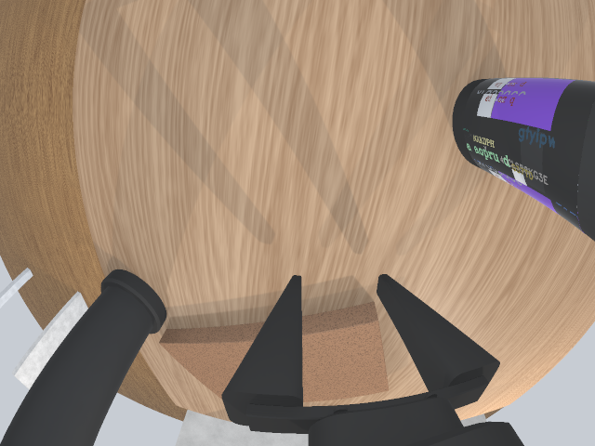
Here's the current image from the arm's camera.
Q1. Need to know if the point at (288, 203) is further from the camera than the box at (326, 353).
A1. no

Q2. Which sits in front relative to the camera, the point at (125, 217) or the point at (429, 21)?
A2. Between the point at (429, 21) and the point at (125, 217), the nearer to the camera turns out to be the point at (429, 21).

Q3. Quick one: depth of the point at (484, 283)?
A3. The range from the camera to the point at (484, 283) is 19.2cm.

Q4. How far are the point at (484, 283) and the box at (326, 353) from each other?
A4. The estimated distance from the box at (326, 353) to the point at (484, 283) is 17.7cm.

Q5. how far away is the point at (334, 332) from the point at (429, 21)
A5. The distance from the point at (429, 21) to the point at (334, 332) is 25.0cm.

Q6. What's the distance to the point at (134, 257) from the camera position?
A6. Looking through the camera, the point at (134, 257) is about 20.9cm away.

